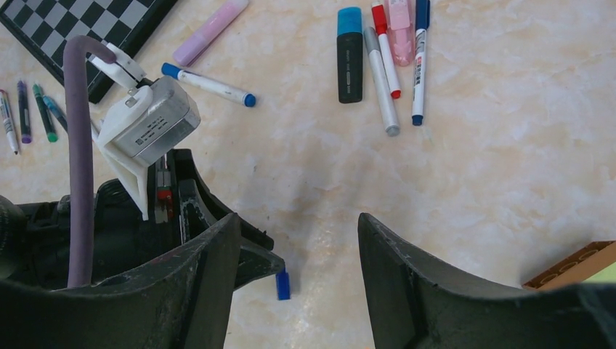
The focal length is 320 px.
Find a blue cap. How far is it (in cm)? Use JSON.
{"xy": [349, 14], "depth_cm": 33.4}
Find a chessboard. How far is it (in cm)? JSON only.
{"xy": [43, 22], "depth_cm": 48.7}
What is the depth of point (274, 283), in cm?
30.7
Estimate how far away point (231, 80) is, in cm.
38.0
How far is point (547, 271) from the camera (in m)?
0.243
